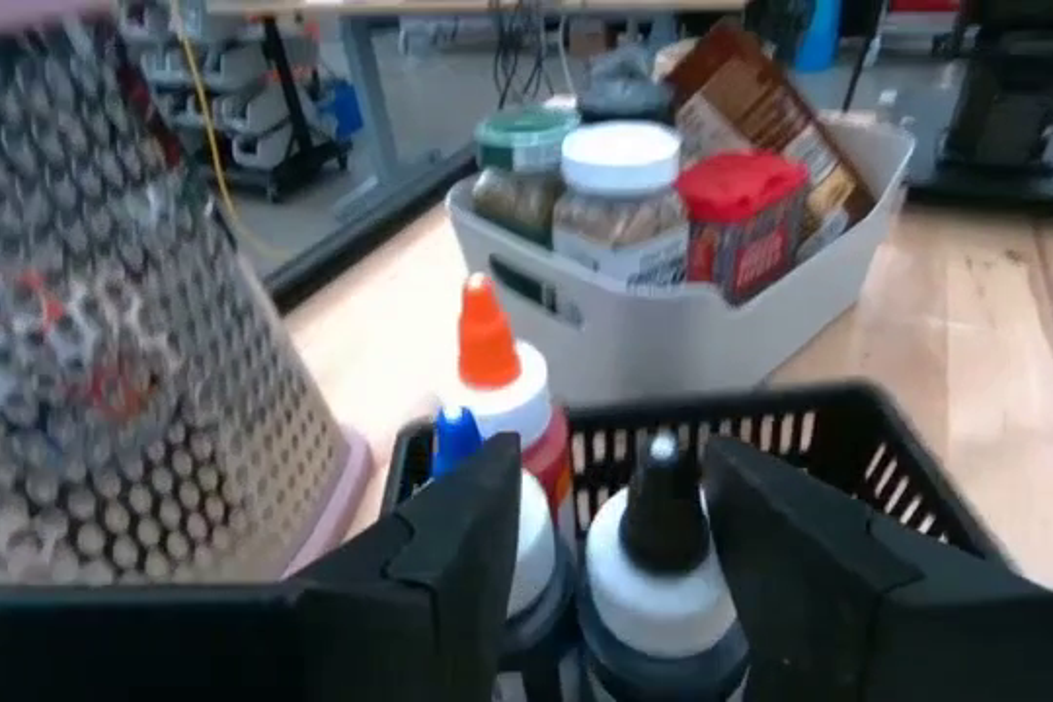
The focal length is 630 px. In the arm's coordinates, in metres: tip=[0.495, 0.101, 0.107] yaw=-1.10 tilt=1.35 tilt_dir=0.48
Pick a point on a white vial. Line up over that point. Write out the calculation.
White vial: pixel (658, 566)
Where the gripper would land: (617, 510)
Gap right in the picture ≈ 0.008 m
Gap up in the picture ≈ -0.007 m
Picture right, in the arm's axes = (cos(yaw), sin(yaw)) = (cos(-1.10), sin(-1.10)) = (0.454, -0.891)
Picture up, in the arm's axes = (-sin(yaw), cos(yaw)) = (0.891, 0.454)
Move = gap right · picture right + gap up · picture up = 0.008 · (0.454, -0.891) + (-0.007) · (0.891, 0.454) = (-0.003, -0.010) m
Target = tip + move = (0.495, 0.101) + (-0.003, -0.010) = (0.492, 0.091) m
Length of the move = √((-0.003)² + (-0.010)²) = 0.010 m
Lined up before the move (within 0.02 m)? 0.010 < 0.02, so yes
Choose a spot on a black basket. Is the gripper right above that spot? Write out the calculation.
Black basket: pixel (866, 453)
Where the gripper would land: (617, 510)
Gap right in the picture ≈ 0.083 m
Gap up in the picture ≈ 0.069 m
Picture right, in the arm's axes = (cos(yaw), sin(yaw)) = (cos(-1.10), sin(-1.10)) = (0.454, -0.891)
Picture up, in the arm's axes = (-sin(yaw), cos(yaw)) = (0.891, 0.454)
Move = gap right · picture right + gap up · picture up = 0.083 · (0.454, -0.891) + 0.069 · (0.891, 0.454) = (0.099, -0.043) m
Target = tip + move = (0.495, 0.101) + (0.099, -0.043) = (0.594, 0.058) m
Length of the move = √(0.099² + (-0.043)²) = 0.108 m
Lined up (within 0.02 m)? 0.108 ≥ 0.02, so no
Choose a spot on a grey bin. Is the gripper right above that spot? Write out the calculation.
Grey bin: pixel (634, 311)
Where the gripper would land: (617, 510)
Gap right in the picture ≈ 0.014 m
Gap up in the picture ≈ 0.109 m
Picture right, in the arm's axes = (cos(yaw), sin(yaw)) = (cos(-1.10), sin(-1.10)) = (0.454, -0.891)
Picture up, in the arm's axes = (-sin(yaw), cos(yaw)) = (0.891, 0.454)
Move = gap right · picture right + gap up · picture up = 0.014 · (0.454, -0.891) + 0.109 · (0.891, 0.454) = (0.103, 0.037) m
Target = tip + move = (0.495, 0.101) + (0.103, 0.037) = (0.598, 0.138) m
Length of the move = √(0.103² + 0.037²) = 0.109 m
Lined up (within 0.02 m)? 0.109 ≥ 0.02, so no
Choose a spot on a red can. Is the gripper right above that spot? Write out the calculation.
Red can: pixel (740, 215)
Where the gripper would land: (617, 510)
Gap right in the picture ≈ 0.061 m
Gap up in the picture ≈ 0.159 m
Picture right, in the arm's axes = (cos(yaw), sin(yaw)) = (cos(-1.10), sin(-1.10)) = (0.454, -0.891)
Picture up, in the arm's axes = (-sin(yaw), cos(yaw)) = (0.891, 0.454)
Move = gap right · picture right + gap up · picture up = 0.061 · (0.454, -0.891) + 0.159 · (0.891, 0.454) = (0.169, 0.018) m
Target = tip + move = (0.495, 0.101) + (0.169, 0.018) = (0.664, 0.119) m
Length of the move = √(0.169² + 0.018²) = 0.170 m
Lined up (within 0.02 m)? 0.170 ≥ 0.02, so no
